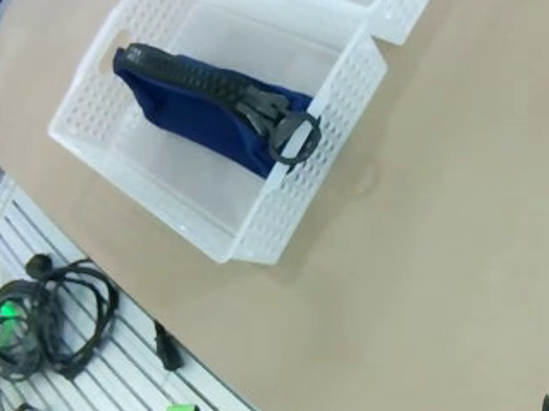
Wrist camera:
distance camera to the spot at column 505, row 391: 39 cm.
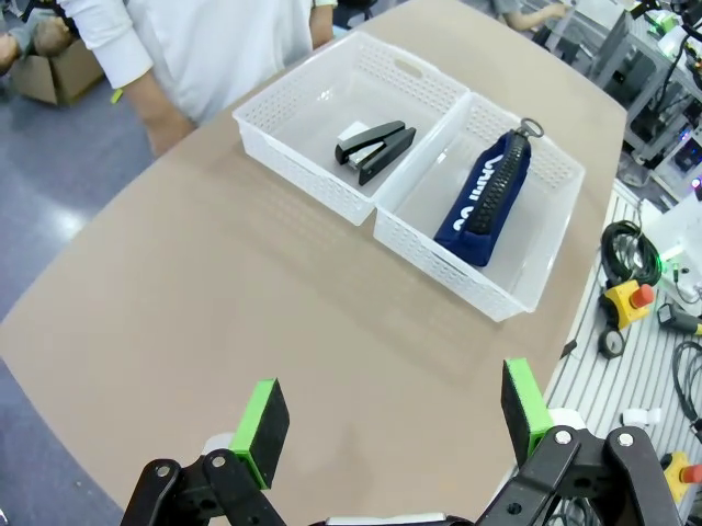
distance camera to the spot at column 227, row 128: 54 cm.
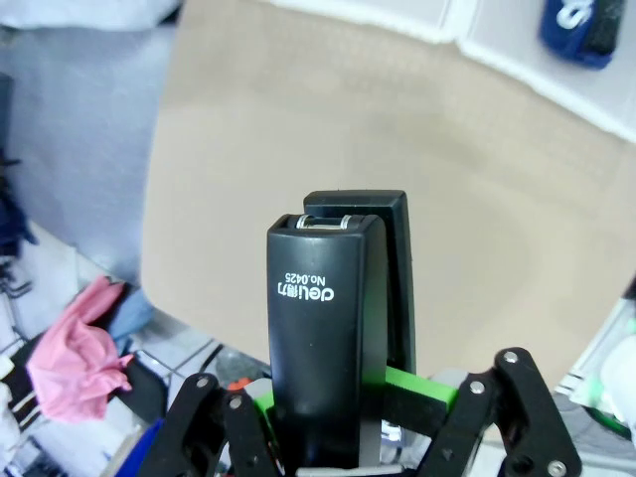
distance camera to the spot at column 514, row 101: 29 cm.
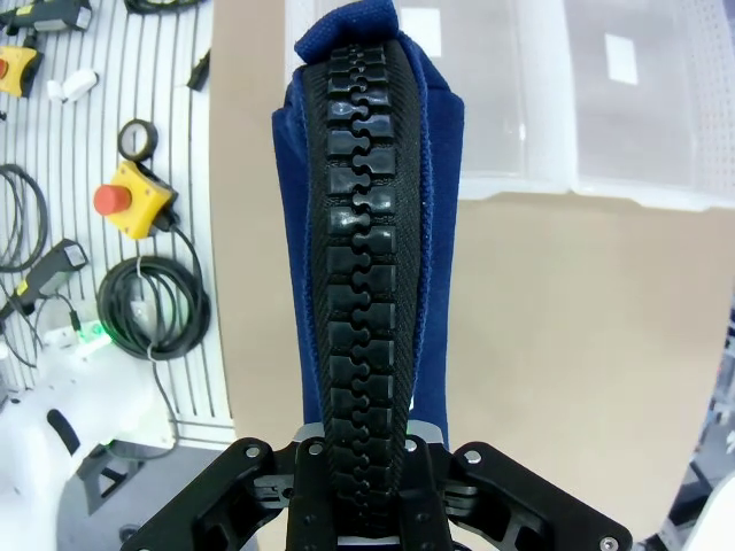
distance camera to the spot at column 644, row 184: 35 cm.
